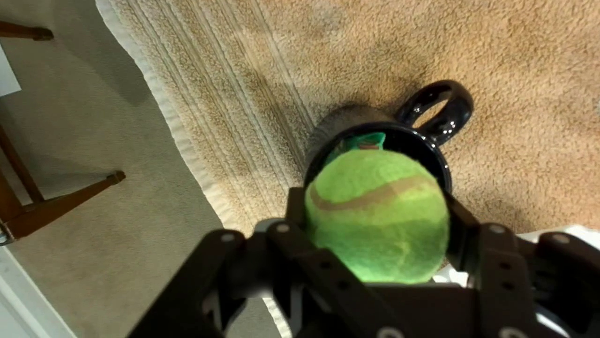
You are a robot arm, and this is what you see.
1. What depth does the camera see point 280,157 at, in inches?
Maybe 11.0 inches.
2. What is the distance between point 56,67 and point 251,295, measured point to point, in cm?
Just about 122.0 centimetres.
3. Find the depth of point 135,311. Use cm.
About 128.3 centimetres.
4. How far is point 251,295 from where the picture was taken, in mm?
I'd say 118 millimetres.
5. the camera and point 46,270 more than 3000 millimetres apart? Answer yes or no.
no
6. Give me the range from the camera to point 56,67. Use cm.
Close to 103.6 centimetres.
